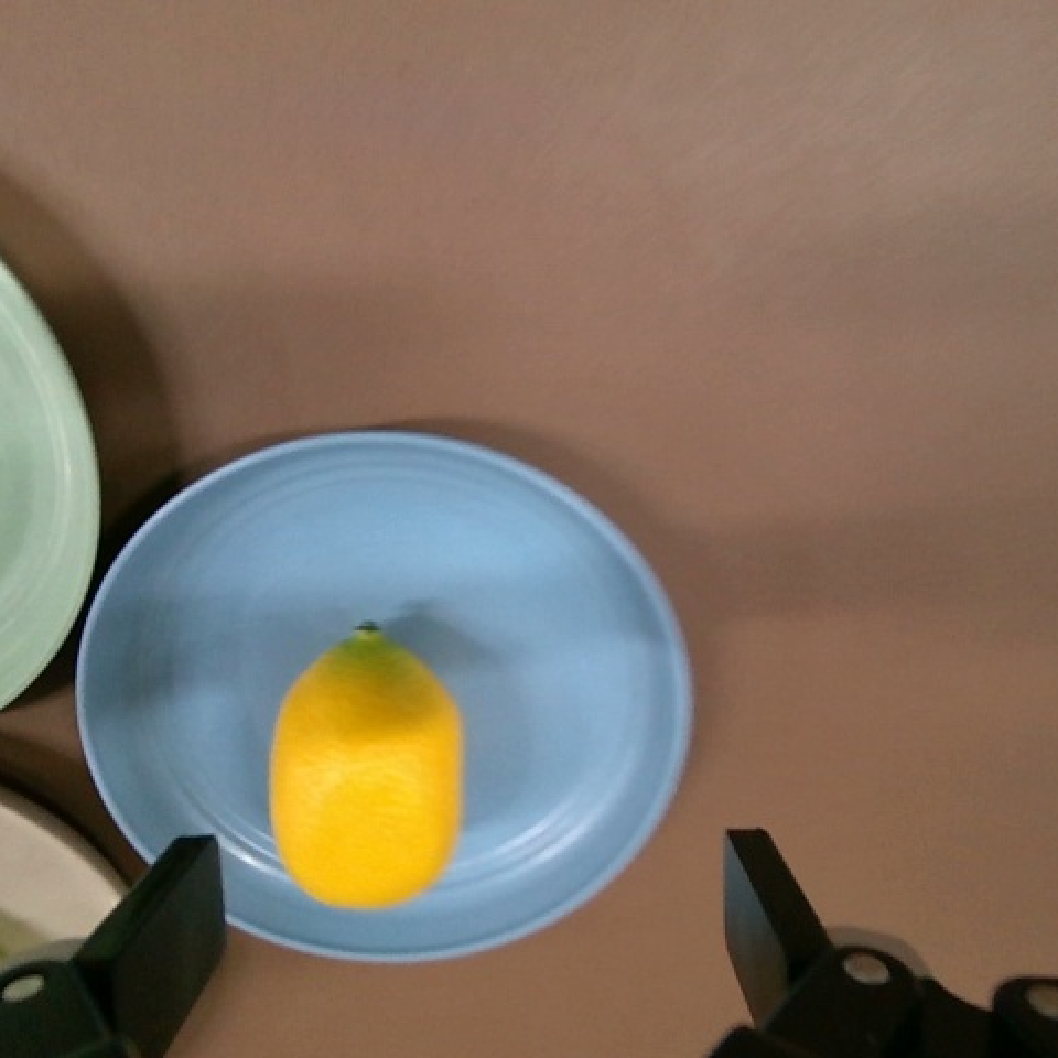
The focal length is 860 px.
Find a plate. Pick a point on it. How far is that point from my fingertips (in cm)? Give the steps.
Where the fingertips would meet: at (475, 843), depth ≈ 16.4 cm
Plate: at (441, 541), depth ≈ 27.3 cm
Ahead = object depth - fingertip depth = 27.3 - 16.4 = 10.9 cm
Right of the fingertips ≈ -1.8 cm
Down from the fingertips ≈ -5.7 cm
Distance = √(ahead² + right² + down²) = √(10.9² + (-1.8)² + (-5.7)²) = 12.4 cm
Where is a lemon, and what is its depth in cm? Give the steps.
Position in the image: (366, 739)
Edge pixels: (365, 624), (365, 907)
Size in pixels = 907 - 624 = 283 px
Real size ≈ 8.4 cm
Depth = focal length · real size / size in pixels = 860 · 8.4 / 283 = 25.5 cm
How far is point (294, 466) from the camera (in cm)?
25.6
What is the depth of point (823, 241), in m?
0.26
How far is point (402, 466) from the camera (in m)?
0.26
